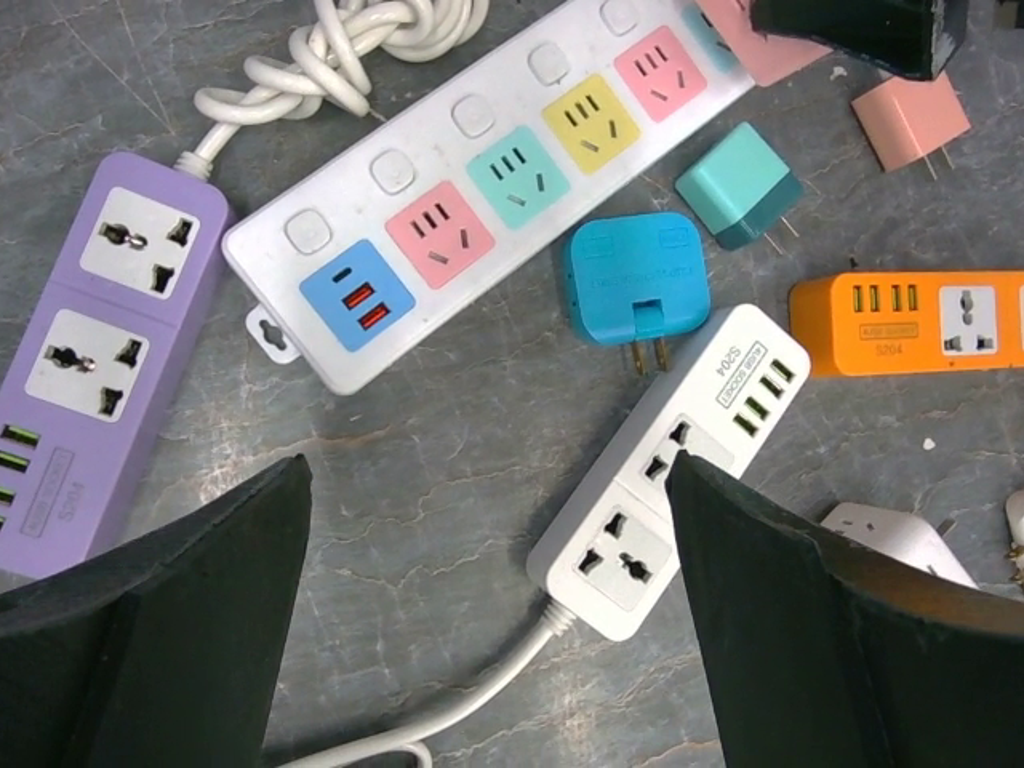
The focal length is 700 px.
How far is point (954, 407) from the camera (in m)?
0.371
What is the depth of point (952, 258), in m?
0.374
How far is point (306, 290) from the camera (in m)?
0.271
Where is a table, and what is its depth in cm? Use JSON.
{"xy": [452, 464], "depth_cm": 31.0}
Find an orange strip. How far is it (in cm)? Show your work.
Location: (940, 320)
Opposite edges: (943, 271), (943, 372)
Size in the image = 372 − 271 = 101 px
Physical size ≈ 4.9 cm
Distance = focal length × physical size / size in the image = 700 × 4.9 / 101 = 34.0 cm
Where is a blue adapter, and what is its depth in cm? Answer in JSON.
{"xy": [636, 276], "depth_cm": 31.5}
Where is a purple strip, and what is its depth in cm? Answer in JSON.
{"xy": [84, 352], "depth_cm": 25.2}
